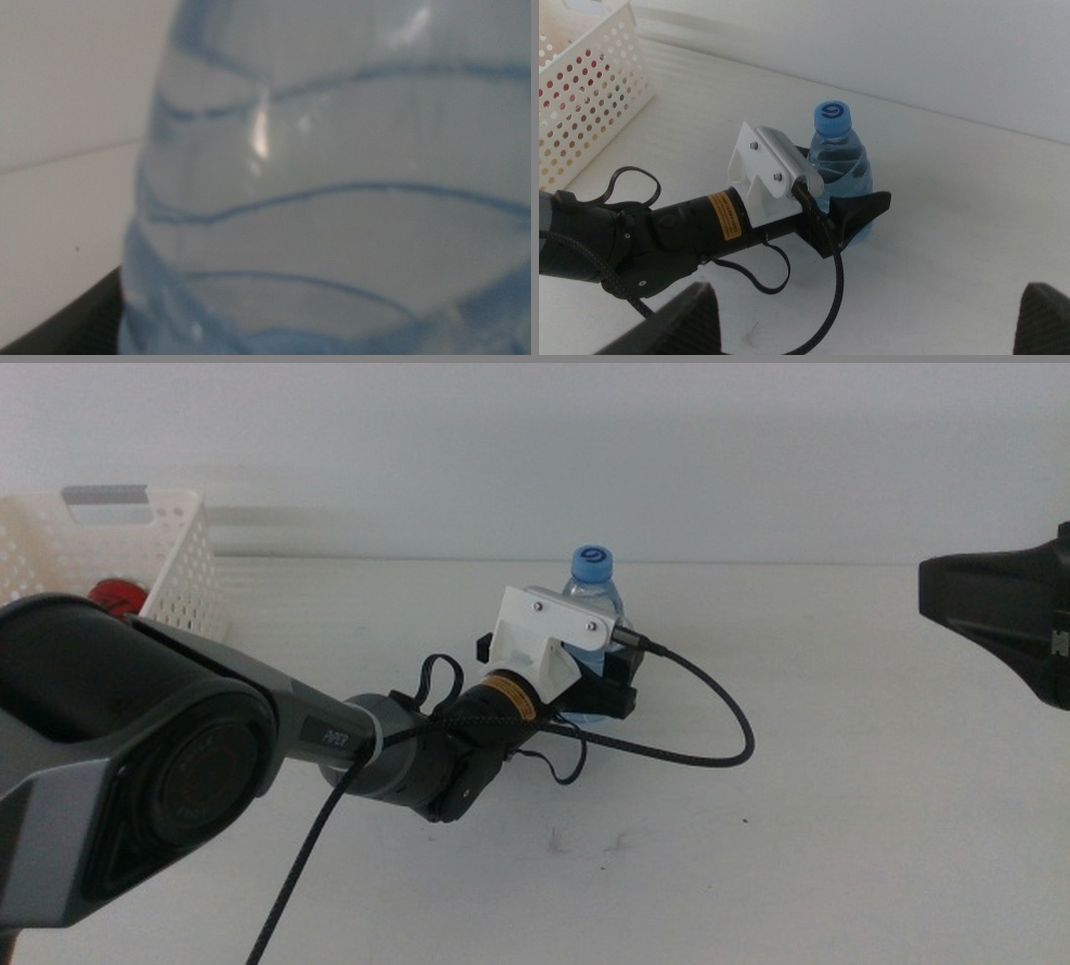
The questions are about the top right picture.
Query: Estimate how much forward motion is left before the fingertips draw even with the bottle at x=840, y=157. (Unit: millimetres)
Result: Approx. 310 millimetres
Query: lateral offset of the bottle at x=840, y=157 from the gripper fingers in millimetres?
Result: 8 millimetres left
